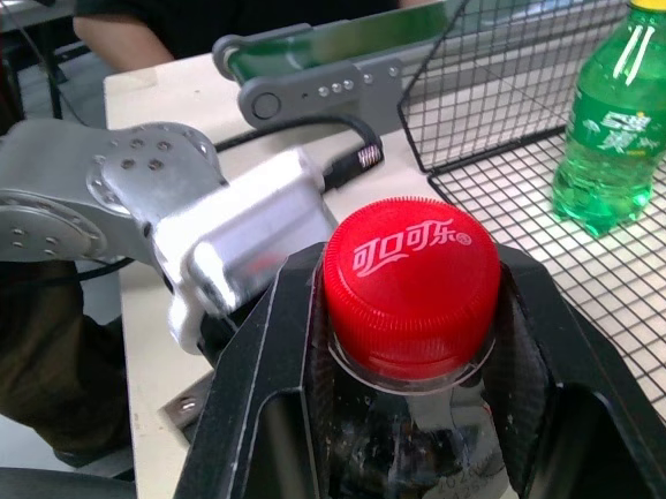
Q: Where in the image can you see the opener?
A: Opener not visible
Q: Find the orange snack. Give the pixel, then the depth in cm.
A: Not found
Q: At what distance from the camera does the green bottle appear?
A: Around 24.5 cm
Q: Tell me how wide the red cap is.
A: Around 2.8 cm
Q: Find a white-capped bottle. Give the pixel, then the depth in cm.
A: Not in the image
